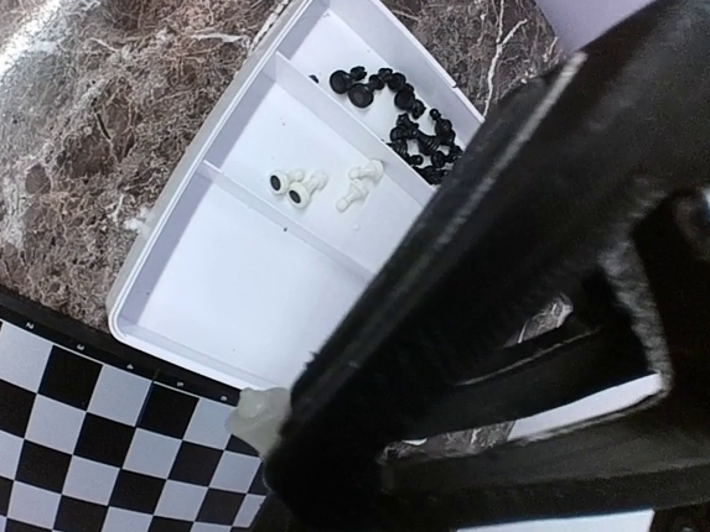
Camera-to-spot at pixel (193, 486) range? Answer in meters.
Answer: 0.247 meters
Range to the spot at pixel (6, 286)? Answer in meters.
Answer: 0.181 meters
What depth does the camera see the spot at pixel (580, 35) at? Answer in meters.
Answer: 0.485 meters
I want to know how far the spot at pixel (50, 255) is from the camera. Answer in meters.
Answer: 0.196 meters
